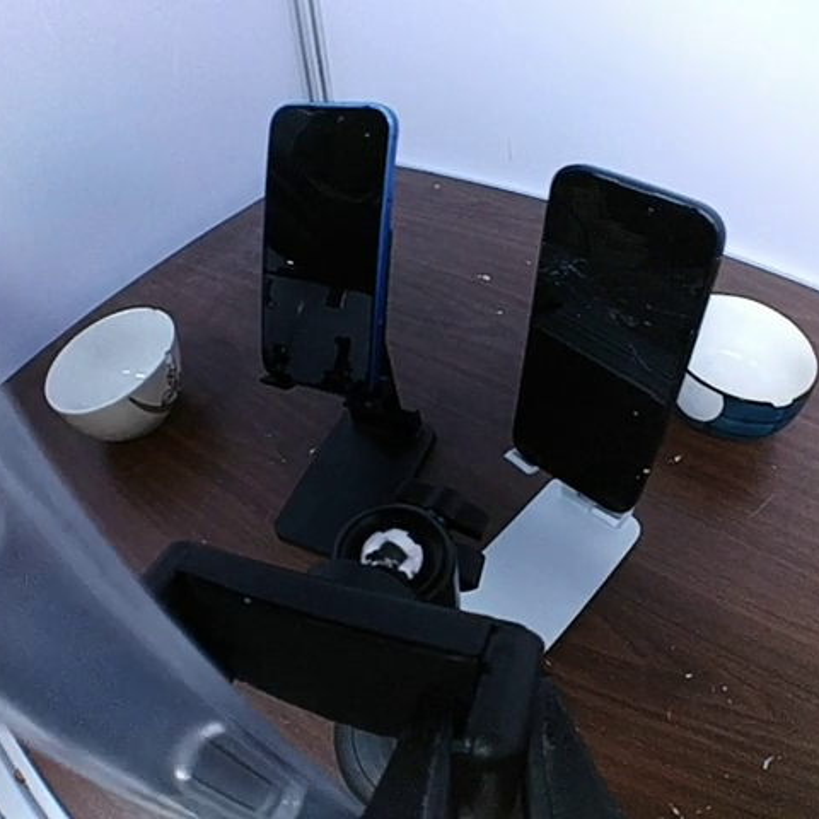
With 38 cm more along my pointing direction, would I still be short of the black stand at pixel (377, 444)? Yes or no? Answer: No
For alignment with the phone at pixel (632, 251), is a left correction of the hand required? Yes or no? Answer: No
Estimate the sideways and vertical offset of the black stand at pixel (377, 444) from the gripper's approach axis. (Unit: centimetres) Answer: Left by 7.1 cm and down by 9.2 cm
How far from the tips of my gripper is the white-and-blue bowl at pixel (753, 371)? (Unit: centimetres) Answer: Approximately 38.1 cm
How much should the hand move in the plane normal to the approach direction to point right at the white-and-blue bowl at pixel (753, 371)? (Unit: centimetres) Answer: Right by 20.4 cm and down by 5.1 cm
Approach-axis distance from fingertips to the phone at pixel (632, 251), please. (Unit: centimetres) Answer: Approximately 14.6 cm
